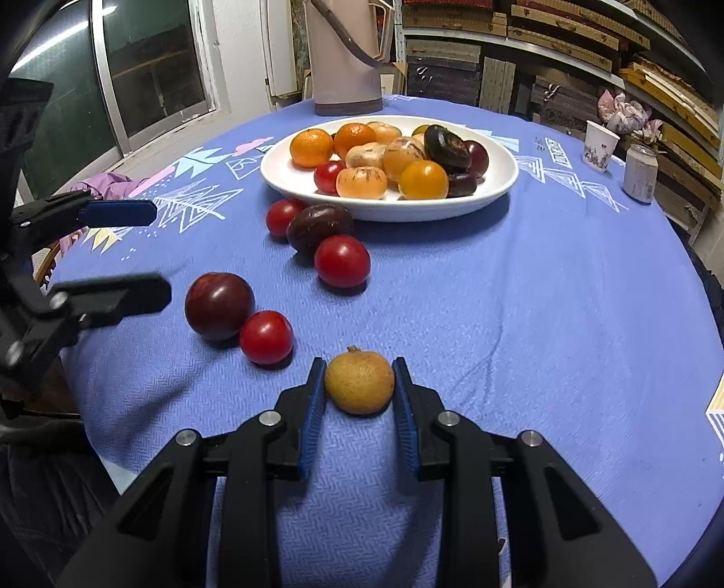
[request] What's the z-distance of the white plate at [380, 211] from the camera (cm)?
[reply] approx. 17.4 cm
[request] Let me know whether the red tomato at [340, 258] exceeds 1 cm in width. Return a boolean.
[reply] true
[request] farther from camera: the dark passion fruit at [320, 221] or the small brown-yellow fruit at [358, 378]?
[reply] the dark passion fruit
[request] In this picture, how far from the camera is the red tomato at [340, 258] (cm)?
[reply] approx. 15.2 cm
